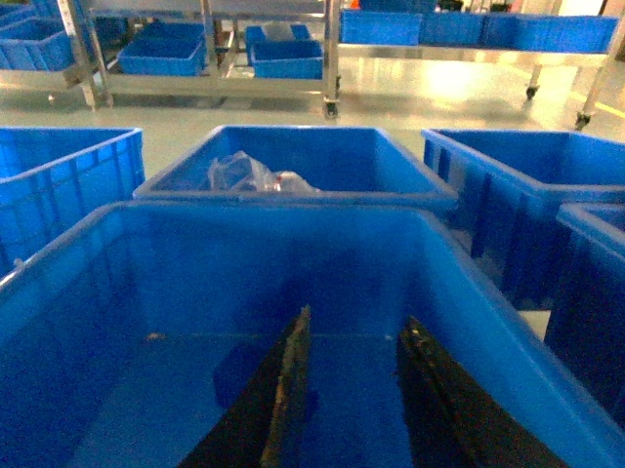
Between the spot at pixel (281,418) and the spot at pixel (57,361), which is at greater depth?
=> The spot at pixel (57,361)
Please determine how far apart the spot at pixel (428,391) and the spot at pixel (466,179) are.
=> About 60.9cm
Roughly how far is the spot at pixel (271,402) from the spot at pixel (522,205) in the actual scene?
=> About 47.8cm
Work out how far the spot at pixel (428,391) is from the camera's viewpoint.
=> About 7.6cm
Please tell me the depth of the spot at pixel (271,402) as seen from the camera.
=> About 6.8cm
I'd like the distance from the camera to the spot at pixel (11,239).
=> About 48.2cm
Q: distance between the spot at pixel (57,361) and the spot at pixel (11,239)?
=> About 28.9cm
